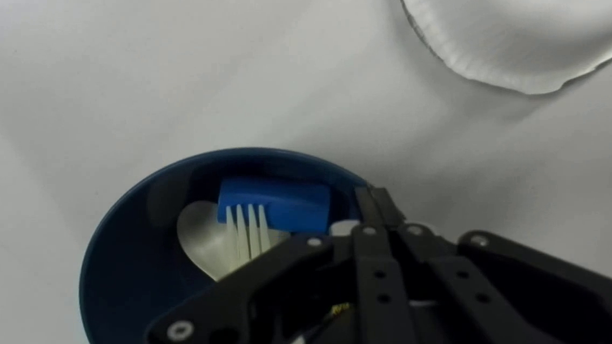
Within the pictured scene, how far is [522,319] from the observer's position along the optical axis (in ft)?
0.268

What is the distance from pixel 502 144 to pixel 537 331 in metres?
0.180

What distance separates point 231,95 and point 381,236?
0.446 feet

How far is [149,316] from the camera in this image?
0.232 metres

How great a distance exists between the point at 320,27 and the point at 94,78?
0.429 ft

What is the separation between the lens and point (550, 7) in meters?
0.169

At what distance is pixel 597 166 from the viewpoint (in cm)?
24.2

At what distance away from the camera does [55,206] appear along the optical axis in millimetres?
249

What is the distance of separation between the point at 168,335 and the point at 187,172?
0.422 ft

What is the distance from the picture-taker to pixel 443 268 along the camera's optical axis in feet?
0.334

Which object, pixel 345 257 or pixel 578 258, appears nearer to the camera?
pixel 345 257

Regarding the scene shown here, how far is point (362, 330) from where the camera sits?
0.079 meters

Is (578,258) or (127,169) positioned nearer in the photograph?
(127,169)

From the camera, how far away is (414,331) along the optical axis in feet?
0.257

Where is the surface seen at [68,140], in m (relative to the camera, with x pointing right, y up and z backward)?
(-0.142, 0.019, -0.235)

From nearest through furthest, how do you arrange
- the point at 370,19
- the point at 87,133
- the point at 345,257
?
the point at 345,257
the point at 370,19
the point at 87,133

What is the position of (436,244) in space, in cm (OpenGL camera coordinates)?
(4.0, -2.2, -12.2)

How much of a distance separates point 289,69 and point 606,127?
18.7cm

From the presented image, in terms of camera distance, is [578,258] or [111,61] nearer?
[111,61]

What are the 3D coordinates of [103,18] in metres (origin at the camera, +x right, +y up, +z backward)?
(-0.110, 0.083, -0.212)

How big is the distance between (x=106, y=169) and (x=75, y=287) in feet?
0.302

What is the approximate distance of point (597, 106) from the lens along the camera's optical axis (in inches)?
9.03

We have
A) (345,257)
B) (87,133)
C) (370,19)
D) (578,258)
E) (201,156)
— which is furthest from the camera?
(578,258)
